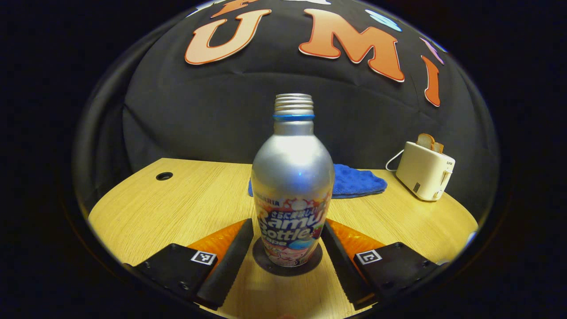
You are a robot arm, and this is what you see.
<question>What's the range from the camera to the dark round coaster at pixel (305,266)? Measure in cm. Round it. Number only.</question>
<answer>12</answer>
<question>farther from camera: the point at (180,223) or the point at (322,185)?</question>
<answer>point at (180,223)</answer>
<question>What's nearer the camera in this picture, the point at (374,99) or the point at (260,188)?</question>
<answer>point at (260,188)</answer>
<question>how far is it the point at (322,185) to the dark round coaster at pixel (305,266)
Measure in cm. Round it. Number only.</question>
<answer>13</answer>
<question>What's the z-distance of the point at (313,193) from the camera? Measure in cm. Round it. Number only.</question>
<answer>8</answer>
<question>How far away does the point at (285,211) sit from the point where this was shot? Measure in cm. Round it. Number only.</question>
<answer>8</answer>
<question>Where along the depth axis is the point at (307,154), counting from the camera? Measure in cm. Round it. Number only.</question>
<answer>8</answer>
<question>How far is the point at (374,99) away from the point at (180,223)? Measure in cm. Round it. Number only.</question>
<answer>58</answer>
